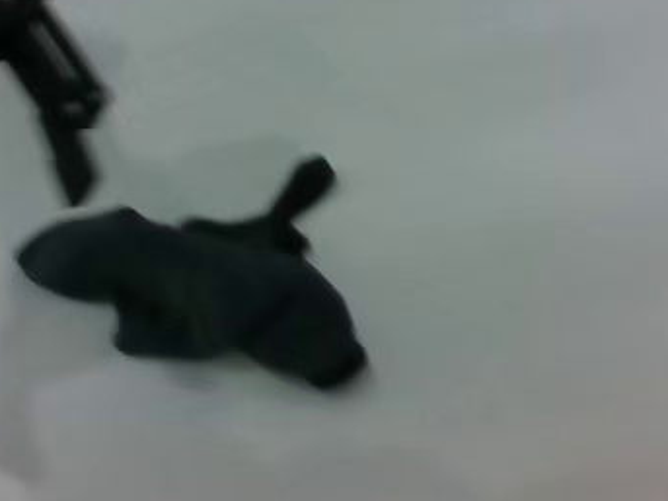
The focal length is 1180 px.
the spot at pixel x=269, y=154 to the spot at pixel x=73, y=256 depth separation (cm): 8.6
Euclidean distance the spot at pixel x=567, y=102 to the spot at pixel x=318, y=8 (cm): 15.6
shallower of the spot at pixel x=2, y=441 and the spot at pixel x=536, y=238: spot at pixel x=2, y=441
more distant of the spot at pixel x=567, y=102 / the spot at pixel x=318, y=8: spot at pixel x=318, y=8
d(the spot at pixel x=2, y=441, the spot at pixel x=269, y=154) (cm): 18.8
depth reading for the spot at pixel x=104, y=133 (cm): 55.1
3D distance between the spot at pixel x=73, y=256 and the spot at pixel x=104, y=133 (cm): 12.0
